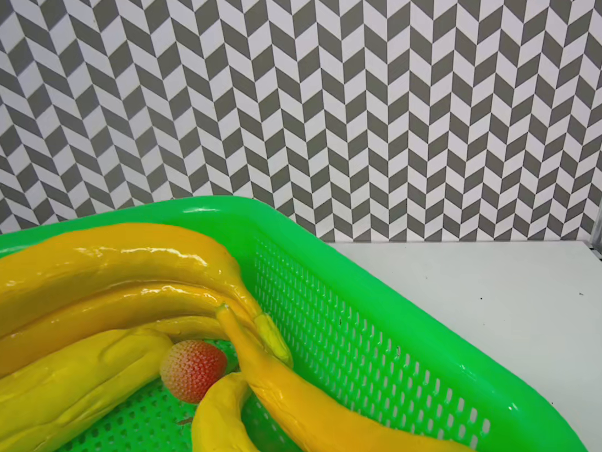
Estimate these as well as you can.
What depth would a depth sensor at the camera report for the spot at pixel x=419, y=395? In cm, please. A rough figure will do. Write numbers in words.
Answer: Seventeen centimetres
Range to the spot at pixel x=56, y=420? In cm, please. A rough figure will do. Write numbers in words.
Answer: Twenty-five centimetres
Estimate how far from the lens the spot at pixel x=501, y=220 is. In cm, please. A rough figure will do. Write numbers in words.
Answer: Forty-four centimetres
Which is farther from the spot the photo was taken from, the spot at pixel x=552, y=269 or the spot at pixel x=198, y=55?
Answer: The spot at pixel x=198, y=55
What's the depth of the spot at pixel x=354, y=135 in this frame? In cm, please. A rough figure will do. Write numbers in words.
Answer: Forty-five centimetres
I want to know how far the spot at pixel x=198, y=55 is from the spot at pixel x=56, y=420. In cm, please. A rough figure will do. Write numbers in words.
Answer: Thirty-five centimetres
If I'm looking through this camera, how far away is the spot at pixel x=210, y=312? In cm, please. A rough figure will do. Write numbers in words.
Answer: Twenty-eight centimetres
